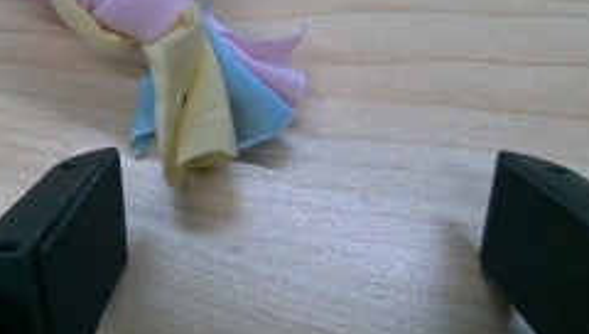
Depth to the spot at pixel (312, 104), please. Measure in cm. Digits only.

12.1

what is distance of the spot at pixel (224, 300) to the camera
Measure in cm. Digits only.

9.9

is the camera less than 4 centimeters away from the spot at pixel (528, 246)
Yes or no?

No

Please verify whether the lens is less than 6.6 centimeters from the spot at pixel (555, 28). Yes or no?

No

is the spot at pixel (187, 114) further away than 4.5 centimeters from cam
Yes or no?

Yes

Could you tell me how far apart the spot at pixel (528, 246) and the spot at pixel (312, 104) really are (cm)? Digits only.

5.6

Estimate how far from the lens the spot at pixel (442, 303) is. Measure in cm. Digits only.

10.1

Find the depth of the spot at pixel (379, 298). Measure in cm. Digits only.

10.1

